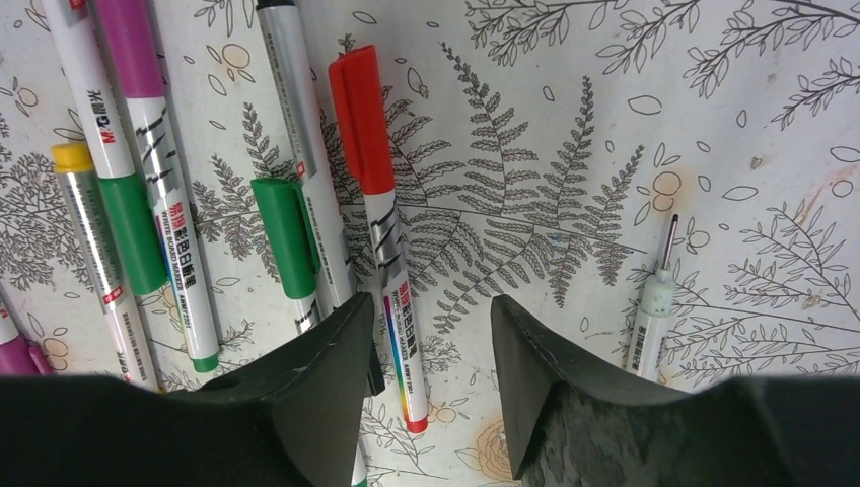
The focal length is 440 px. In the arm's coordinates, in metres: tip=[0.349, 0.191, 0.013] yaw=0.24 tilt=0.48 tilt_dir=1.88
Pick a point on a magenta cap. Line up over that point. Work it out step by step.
Magenta cap: at (127, 46)
Spot straight below the gripper: (433, 288)
Offset right in the picture ≈ -0.083 m
Offset up in the picture ≈ 0.080 m
Picture right, in the arm's axes = (cos(yaw), sin(yaw)) = (cos(0.24), sin(0.24)) = (0.971, 0.238)
Picture up, in the arm's axes = (-sin(yaw), cos(yaw)) = (-0.238, 0.971)
Move = offset right × picture right + offset up × picture up = -0.083 × (0.971, 0.238) + 0.080 × (-0.238, 0.971) = (-0.100, 0.058) m
New position = tip + move = (0.349, 0.191) + (-0.100, 0.058) = (0.249, 0.249) m
Length of the move = √((-0.100)² + 0.058²) = 0.116 m
Already lined up (within 0.02 m)? 0.116 ≥ 0.02, so no
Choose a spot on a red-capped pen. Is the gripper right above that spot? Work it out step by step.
Red-capped pen: at (389, 275)
Spot straight below the gripper: (433, 288)
Offset right in the picture ≈ -0.013 m
Offset up in the picture ≈ 0.010 m
Picture right, in the arm's axes = (cos(yaw), sin(yaw)) = (cos(0.24), sin(0.24)) = (0.971, 0.238)
Picture up, in the arm's axes = (-sin(yaw), cos(yaw)) = (-0.238, 0.971)
Move = offset right × picture right + offset up × picture up = -0.013 × (0.971, 0.238) + 0.010 × (-0.238, 0.971) = (-0.015, 0.007) m
New position = tip + move = (0.349, 0.191) + (-0.015, 0.007) = (0.334, 0.198) m
Length of the move = √((-0.015)² + 0.007²) = 0.017 m
Lined up (within 0.02 m)? 0.017 < 0.02, so yes
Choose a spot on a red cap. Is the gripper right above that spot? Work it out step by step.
Red cap: at (360, 117)
Spot straight below the gripper: (433, 288)
Offset right in the picture ≈ -0.019 m
Offset up in the picture ≈ 0.061 m
Picture right, in the arm's axes = (cos(yaw), sin(yaw)) = (cos(0.24), sin(0.24)) = (0.971, 0.238)
Picture up, in the arm's axes = (-sin(yaw), cos(yaw)) = (-0.238, 0.971)
Move = offset right × picture right + offset up × picture up = -0.019 × (0.971, 0.238) + 0.061 × (-0.238, 0.971) = (-0.033, 0.055) m
New position = tip + move = (0.349, 0.191) + (-0.033, 0.055) = (0.316, 0.246) m
Length of the move = √((-0.033)² + 0.055²) = 0.064 m
Lined up (within 0.02 m)? 0.064 ≥ 0.02, so no
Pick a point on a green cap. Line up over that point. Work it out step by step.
Green cap: at (286, 233)
Spot straight below the gripper: (433, 288)
Offset right in the picture ≈ -0.046 m
Offset up in the picture ≈ 0.025 m
Picture right, in the arm's axes = (cos(yaw), sin(yaw)) = (cos(0.24), sin(0.24)) = (0.971, 0.238)
Picture up, in the arm's axes = (-sin(yaw), cos(yaw)) = (-0.238, 0.971)
Move = offset right × picture right + offset up × picture up = -0.046 × (0.971, 0.238) + 0.025 × (-0.238, 0.971) = (-0.051, 0.013) m
New position = tip + move = (0.349, 0.191) + (-0.051, 0.013) = (0.298, 0.204) m
Length of the move = √((-0.051)² + 0.013²) = 0.053 m
Already lined up (within 0.02 m)? 0.053 ≥ 0.02, so no
